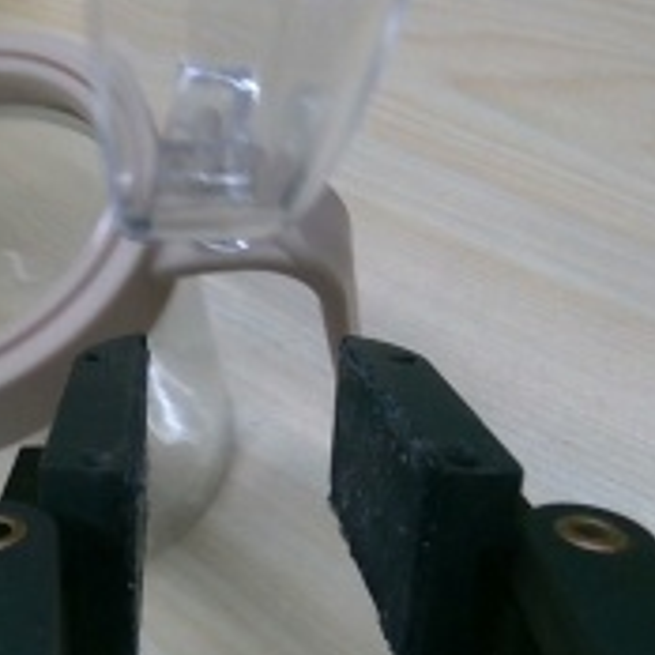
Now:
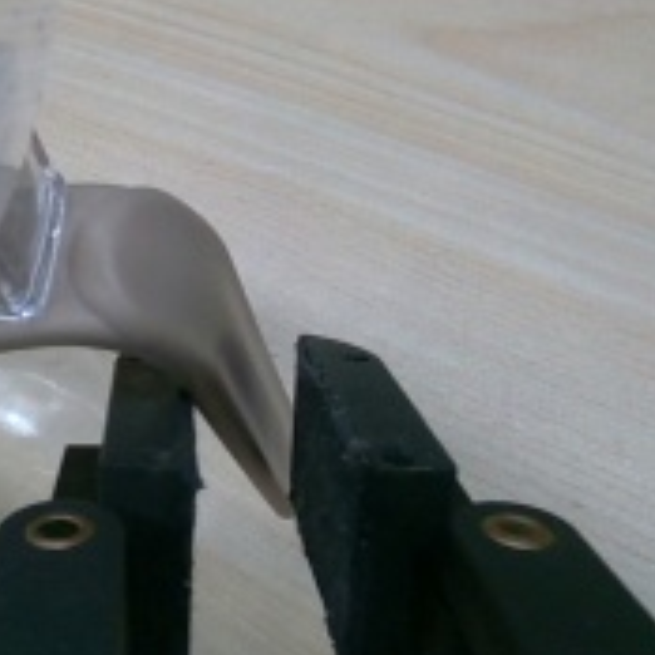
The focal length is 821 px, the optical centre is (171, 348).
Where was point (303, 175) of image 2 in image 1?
[355, 186]
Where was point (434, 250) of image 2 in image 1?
[461, 249]
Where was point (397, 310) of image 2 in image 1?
[430, 294]
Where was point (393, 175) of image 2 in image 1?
[428, 190]
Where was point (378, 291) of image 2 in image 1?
[415, 279]
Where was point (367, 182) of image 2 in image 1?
[407, 194]
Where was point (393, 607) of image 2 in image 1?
on the gripper
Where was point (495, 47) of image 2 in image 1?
[512, 93]
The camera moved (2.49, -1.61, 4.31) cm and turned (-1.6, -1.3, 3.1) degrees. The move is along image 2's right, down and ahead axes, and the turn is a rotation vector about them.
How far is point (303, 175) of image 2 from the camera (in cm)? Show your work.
Same point in image 1: (355, 186)
Lens distortion: small
Without the rotation = (355, 186) rotated by (1.6, 1.3, -3.1) degrees = (366, 151)
Shift in x = 366 - 303 = 63 px
Pixels from centre = 366 - 171 = 195 px
Depth = (focal length * move right - pixels from centre * move ahead) / shift = (821 * 2.49 - 195 * 4.31) / 63 = (2044.29 - 840.45) / 63 = 1203.84 / 63 = 19.1 cm
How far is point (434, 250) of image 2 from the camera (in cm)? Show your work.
Same point in image 1: (461, 249)
Lens distortion: small
Without the rotation = (461, 249) rotated by (1.6, 1.3, -3.1) degrees = (477, 208)
Shift in x = 477 - 434 = 43 px
Pixels from centre = 477 - 171 = 306 px
Depth = (focal length * move right - pixels from centre * move ahead) / shift = (821 * 2.49 - 306 * 4.31) / 43 = (2044.29 - 1318.86) / 43 = 725.43 / 43 = 16.9 cm
